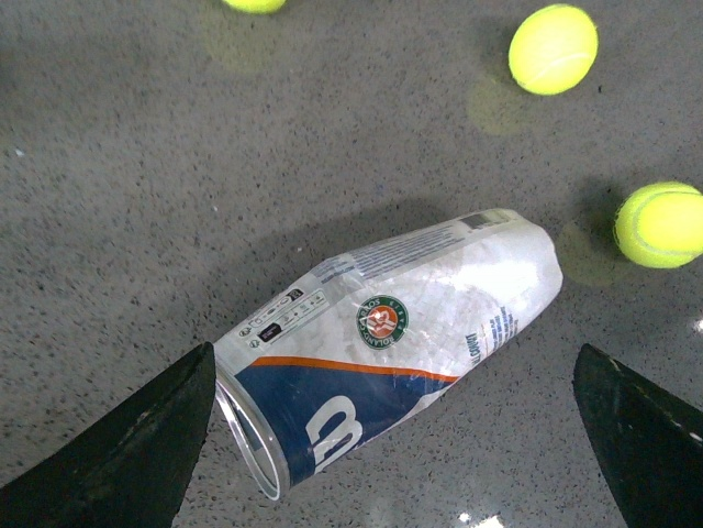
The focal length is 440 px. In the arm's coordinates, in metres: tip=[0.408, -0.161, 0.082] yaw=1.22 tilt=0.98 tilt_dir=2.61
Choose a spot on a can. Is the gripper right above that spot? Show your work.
Can: at (385, 352)
Where the gripper would land: (308, 410)
Offset right in the picture ~ 0.036 m
Offset up in the picture ~ 0.028 m
Picture right, in the arm's axes = (cos(yaw), sin(yaw)) = (cos(1.22), sin(1.22)) = (0.344, 0.939)
Picture up, in the arm's axes = (-sin(yaw), cos(yaw)) = (-0.939, 0.344)
Move = offset right * picture right + offset up * picture up = 0.036 * (0.344, 0.939) + 0.028 * (-0.939, 0.344) = (-0.014, 0.043) m
New position = tip + move = (0.408, -0.161) + (-0.014, 0.043) = (0.394, -0.118) m
Length of the move = sqrt((-0.014)**2 + 0.043**2) = 0.045 m
Lined up (within 0.02 m)? 0.045 >= 0.02, so no
